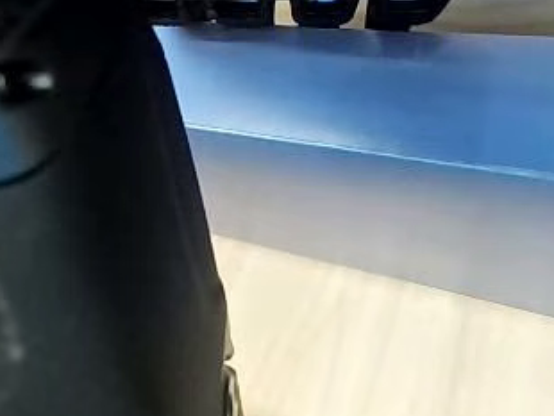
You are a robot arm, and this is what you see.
### What's farther from the viewpoint: the blue flat folder at pixel [522, 140] or the surface at [453, 225]?
The surface at [453, 225]

### How far off is the surface at [483, 86] from whoever took this picture?
About 113 millimetres

### Where along the depth axis is the surface at [519, 63], counting from the camera?
About 113 millimetres

### Looking at this photo, what's the depth of the surface at [515, 390]?
About 251 millimetres

